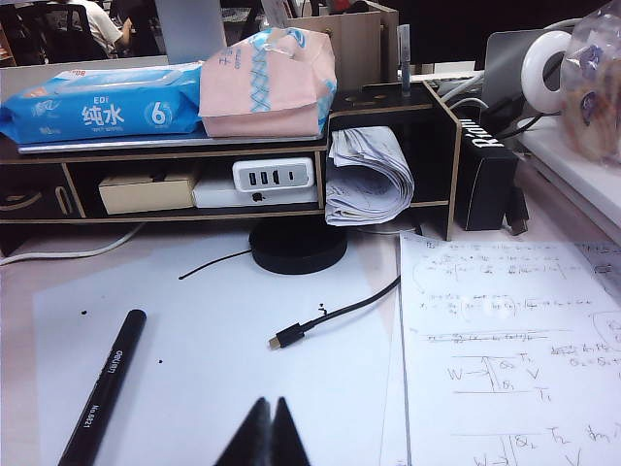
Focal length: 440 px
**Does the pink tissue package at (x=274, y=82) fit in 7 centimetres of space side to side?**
no

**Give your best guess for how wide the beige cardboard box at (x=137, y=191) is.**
3.9 centimetres

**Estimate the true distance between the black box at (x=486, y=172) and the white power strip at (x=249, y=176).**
22.1 centimetres

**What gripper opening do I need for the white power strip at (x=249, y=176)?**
3.0 centimetres

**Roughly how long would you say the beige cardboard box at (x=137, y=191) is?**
9.0 centimetres

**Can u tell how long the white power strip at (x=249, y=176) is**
7.7 centimetres

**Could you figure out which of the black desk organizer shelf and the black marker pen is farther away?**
the black desk organizer shelf

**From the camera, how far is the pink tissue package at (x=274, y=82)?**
38.6 centimetres

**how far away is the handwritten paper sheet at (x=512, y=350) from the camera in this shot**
30.8 centimetres

